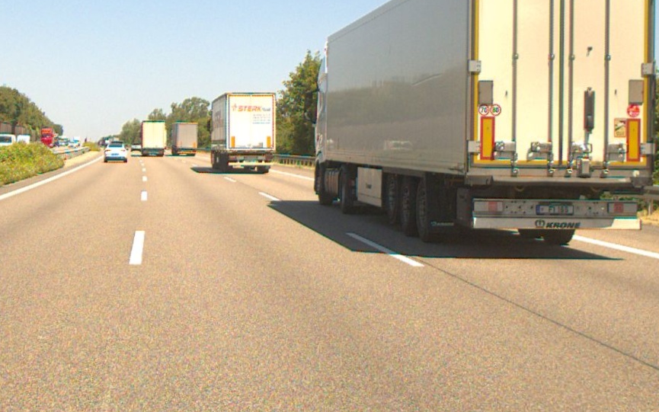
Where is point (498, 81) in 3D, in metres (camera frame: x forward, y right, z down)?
(15.58, 2.10, -1.48)

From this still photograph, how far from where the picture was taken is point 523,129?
1584 centimetres

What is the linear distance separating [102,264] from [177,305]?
405 cm

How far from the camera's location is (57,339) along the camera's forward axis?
971 cm

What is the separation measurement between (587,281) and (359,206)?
1220 centimetres

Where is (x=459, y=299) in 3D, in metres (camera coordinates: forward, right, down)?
(12.78, 1.30, 0.90)

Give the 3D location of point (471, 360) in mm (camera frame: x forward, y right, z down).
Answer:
(9108, 1016, 1060)

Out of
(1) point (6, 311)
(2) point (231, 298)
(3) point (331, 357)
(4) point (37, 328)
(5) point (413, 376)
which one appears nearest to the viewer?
(5) point (413, 376)

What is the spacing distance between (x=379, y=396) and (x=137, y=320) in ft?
11.9

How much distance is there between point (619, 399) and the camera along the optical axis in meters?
7.82

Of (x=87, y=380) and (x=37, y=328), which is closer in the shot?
(x=87, y=380)

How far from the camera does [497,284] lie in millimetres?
14079

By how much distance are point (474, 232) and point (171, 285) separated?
6382 millimetres

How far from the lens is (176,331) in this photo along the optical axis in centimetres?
1005

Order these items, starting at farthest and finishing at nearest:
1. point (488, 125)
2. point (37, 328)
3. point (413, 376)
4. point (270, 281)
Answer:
1. point (488, 125)
2. point (270, 281)
3. point (37, 328)
4. point (413, 376)

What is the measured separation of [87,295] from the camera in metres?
12.5

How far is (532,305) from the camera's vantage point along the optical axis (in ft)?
40.1

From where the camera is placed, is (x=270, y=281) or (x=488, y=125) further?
(x=488, y=125)

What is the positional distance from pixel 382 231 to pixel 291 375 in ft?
46.3

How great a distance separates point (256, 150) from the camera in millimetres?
62537

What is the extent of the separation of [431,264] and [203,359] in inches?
313

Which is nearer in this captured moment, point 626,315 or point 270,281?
point 626,315

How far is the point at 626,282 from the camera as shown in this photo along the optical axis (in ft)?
47.5
